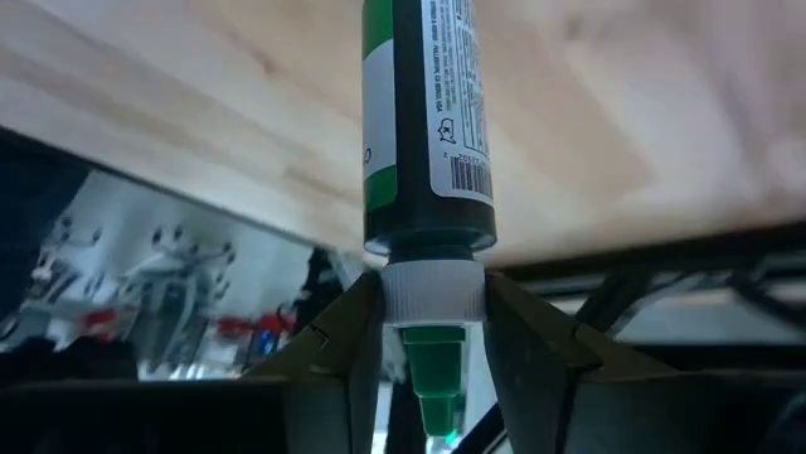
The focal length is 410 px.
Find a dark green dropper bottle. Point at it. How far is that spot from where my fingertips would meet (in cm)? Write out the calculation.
Where the fingertips would meet: at (440, 295), depth ≈ 10.9 cm
Dark green dropper bottle: at (426, 120), depth ≈ 9.6 cm
Ahead = object depth − fingertip depth = 9.6 − 10.9 = -1.3 cm
Right of the fingertips ≈ -0.5 cm
Down from the fingertips ≈ -4.3 cm
Distance = √(ahead² + right² + down²) = √((-1.3)² + (-0.5)² + (-4.3)²) = 4.5 cm
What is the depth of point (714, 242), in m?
0.265
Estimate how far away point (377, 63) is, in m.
0.106
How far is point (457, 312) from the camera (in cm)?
9.2
